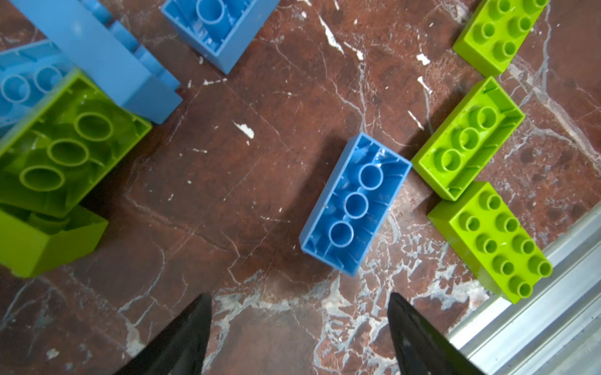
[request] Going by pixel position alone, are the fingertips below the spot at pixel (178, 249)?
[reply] Yes.
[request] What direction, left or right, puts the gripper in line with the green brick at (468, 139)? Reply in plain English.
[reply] In the photo, the green brick at (468, 139) is found to the right of the gripper.
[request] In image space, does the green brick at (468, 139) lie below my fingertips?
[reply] No.
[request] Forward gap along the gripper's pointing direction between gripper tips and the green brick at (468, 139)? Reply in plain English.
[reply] Measured along the approach axis, the fingertips are short of the green brick at (468, 139) by 64mm.
